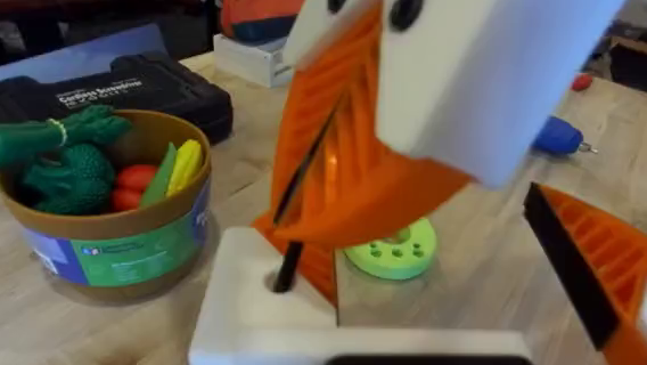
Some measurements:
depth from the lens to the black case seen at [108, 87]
Approx. 18.3 inches.
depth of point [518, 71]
Approx. 3.7 inches.
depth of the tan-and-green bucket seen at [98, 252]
Approx. 10.7 inches.
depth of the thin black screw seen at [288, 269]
Approx. 4.9 inches.
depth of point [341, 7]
Approx. 5.8 inches.
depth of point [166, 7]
Approx. 135.1 inches.
